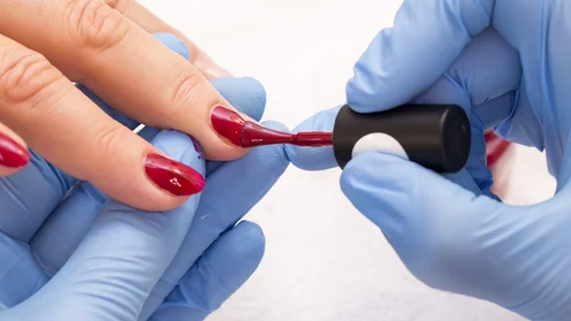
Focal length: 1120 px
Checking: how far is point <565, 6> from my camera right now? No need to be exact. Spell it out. Twenty-eight centimetres
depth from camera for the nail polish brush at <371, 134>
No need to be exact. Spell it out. Twenty-eight centimetres
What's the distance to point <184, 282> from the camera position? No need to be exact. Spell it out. Thirty-two centimetres
